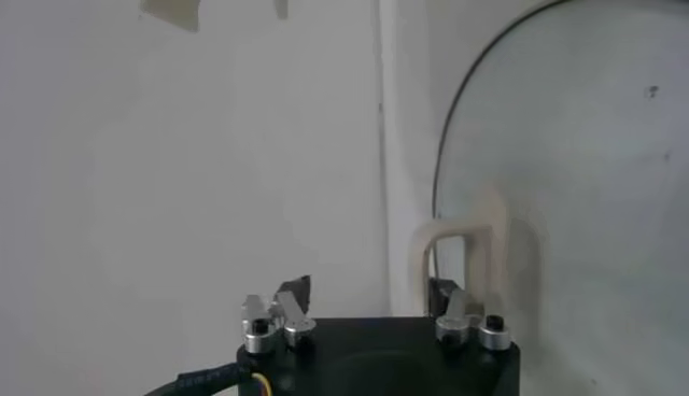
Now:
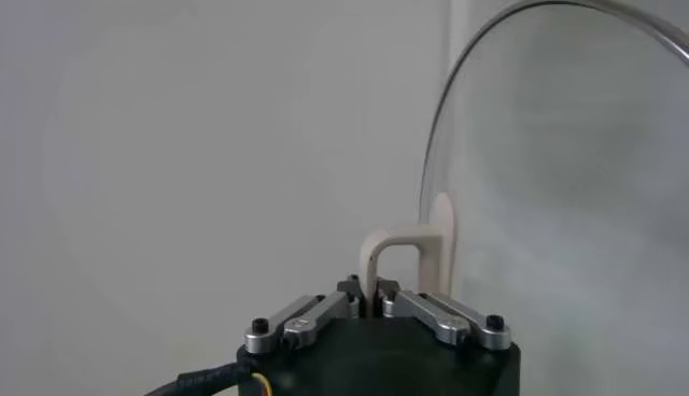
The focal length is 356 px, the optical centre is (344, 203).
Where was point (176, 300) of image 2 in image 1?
[121, 342]
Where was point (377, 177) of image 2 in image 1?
[325, 201]
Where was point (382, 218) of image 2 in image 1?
[334, 243]
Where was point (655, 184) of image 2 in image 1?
[551, 231]
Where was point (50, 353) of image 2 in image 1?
out of view
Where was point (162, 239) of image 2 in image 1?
[101, 279]
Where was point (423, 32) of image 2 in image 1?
[361, 52]
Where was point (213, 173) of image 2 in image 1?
[151, 207]
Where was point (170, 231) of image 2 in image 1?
[109, 271]
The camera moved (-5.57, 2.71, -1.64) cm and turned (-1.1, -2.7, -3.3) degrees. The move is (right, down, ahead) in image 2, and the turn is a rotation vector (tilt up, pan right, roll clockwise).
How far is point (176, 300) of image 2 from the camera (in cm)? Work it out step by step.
In image 1: (121, 342)
Lens distortion: small
Corrected for the turn = (121, 342) rotated by (1.1, 2.7, 3.3) degrees = (138, 318)
Disparity in x = 138 - 176 = -38 px
Pixels from centre = 138 - 344 = -206 px
Depth = (focal length · move right - pixels from centre · move ahead) / disparity = (356 · (-5.57) - (-206) · (-1.64)) / (-38) = (-1982.92 - 337.84) / (-38) = -2320.76 / (-38) = 61.1 cm
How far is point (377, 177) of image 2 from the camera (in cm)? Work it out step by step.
In image 1: (325, 201)
Lens distortion: small
Corrected for the turn = (325, 201) rotated by (1.1, 2.7, 3.3) degrees = (342, 194)
Disparity in x = 342 - 377 = -35 px
Pixels from centre = 342 - 344 = -2 px
Depth = (focal length · move right - pixels from centre · move ahead) / disparity = (356 · (-5.57) - (-2) · (-1.64)) / (-35) = (-1982.92 - 3.28) / (-35) = -1986.2 / (-35) = 56.7 cm
